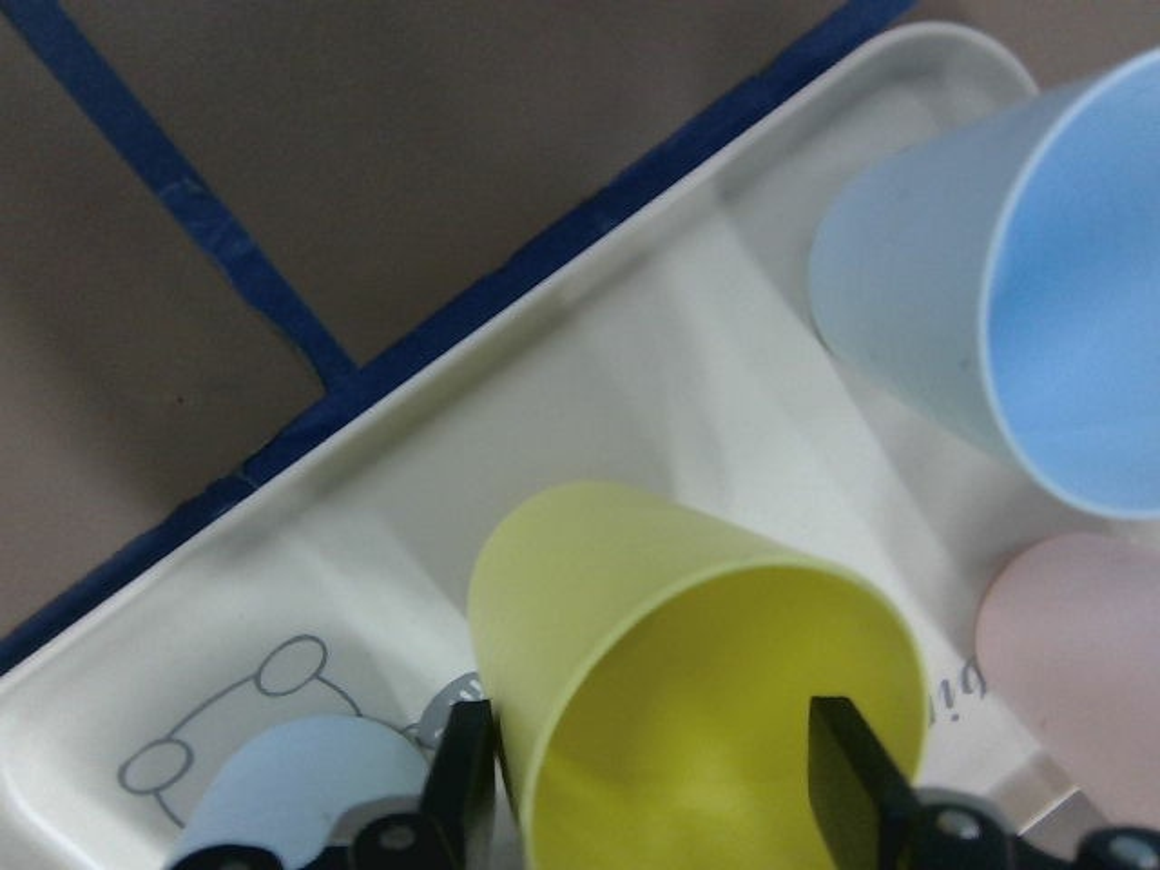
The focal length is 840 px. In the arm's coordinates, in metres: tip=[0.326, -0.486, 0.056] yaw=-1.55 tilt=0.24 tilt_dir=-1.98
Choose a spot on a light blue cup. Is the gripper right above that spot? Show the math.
Light blue cup: pixel (272, 809)
Going straight down, the gripper lands at: (584, 614)
Error right in the image ~ -0.072 m
Error up in the image ~ -0.015 m
Image right, in the arm's axes = (cos(yaw), sin(yaw)) = (cos(-1.55), sin(-1.55)) = (0.021, -1.000)
Image up, in the arm's axes = (-sin(yaw), cos(yaw)) = (1.000, 0.021)
Move = error right * image right + error up * image up = -0.072 * (0.021, -1.000) + (-0.015) * (1.000, 0.021) = (-0.017, 0.072) m
Goal = tip + move = (0.326, -0.486) + (-0.017, 0.072) = (0.309, -0.414) m
Distance to move = sqrt((-0.017)**2 + 0.072**2) = 0.074 m
Lined up (within 0.02 m)? 0.074 >= 0.02, so no
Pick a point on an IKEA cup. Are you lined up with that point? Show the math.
IKEA cup: pixel (617, 617)
Going straight down, the gripper lands at: (584, 614)
Error right in the image ~ -0.010 m (measured in the arm's xy plane; from this camera angle, the point appears right of the landing spot)
Error up in the image ~ 0.033 m
Image right, in the arm's axes = (cos(yaw), sin(yaw)) = (cos(-1.55), sin(-1.55)) = (0.021, -1.000)
Image up, in the arm's axes = (-sin(yaw), cos(yaw)) = (1.000, 0.021)
Move = error right * image right + error up * image up = -0.010 * (0.021, -1.000) + 0.033 * (1.000, 0.021) = (0.033, 0.011) m
Goal = tip + move = (0.326, -0.486) + (0.033, 0.011) = (0.359, -0.475) m
Distance to move = sqrt(0.033**2 + 0.011**2) = 0.035 m
Lined up (within 0.02 m)? 0.035 >= 0.02, so no
